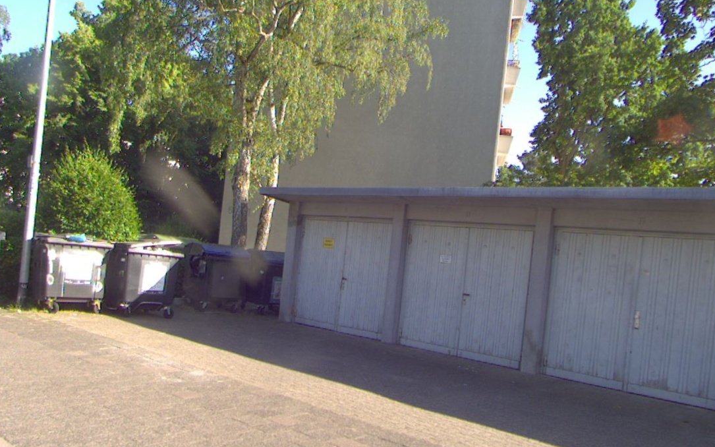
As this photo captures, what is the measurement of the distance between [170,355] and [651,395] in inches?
263

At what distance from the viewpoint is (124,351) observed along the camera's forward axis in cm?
817

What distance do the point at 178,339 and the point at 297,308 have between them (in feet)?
14.4

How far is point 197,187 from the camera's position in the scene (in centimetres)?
4729

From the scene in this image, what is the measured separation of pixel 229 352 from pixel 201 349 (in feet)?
1.34

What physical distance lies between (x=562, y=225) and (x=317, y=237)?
17.5 ft

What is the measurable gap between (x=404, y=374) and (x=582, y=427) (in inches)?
109

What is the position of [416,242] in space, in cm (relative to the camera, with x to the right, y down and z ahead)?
(109, 35, 1215)

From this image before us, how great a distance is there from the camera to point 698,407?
884cm

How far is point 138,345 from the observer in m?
8.74

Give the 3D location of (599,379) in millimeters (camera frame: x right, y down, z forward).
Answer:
(3583, 2238, 9730)

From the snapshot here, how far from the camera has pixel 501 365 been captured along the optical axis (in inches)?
423

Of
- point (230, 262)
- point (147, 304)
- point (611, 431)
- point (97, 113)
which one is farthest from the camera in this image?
point (97, 113)

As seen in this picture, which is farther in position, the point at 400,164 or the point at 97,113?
the point at 97,113

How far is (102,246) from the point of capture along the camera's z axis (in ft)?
37.4

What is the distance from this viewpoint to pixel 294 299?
13968mm

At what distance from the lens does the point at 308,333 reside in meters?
12.5

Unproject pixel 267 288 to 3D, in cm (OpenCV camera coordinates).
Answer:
(-207, 143, 1480)

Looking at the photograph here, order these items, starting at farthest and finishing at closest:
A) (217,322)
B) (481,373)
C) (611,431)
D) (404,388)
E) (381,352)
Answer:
(217,322)
(381,352)
(481,373)
(404,388)
(611,431)

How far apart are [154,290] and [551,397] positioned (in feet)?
23.6

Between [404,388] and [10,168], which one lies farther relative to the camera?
[10,168]

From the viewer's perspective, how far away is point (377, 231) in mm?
12756

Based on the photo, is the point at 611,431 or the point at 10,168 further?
the point at 10,168
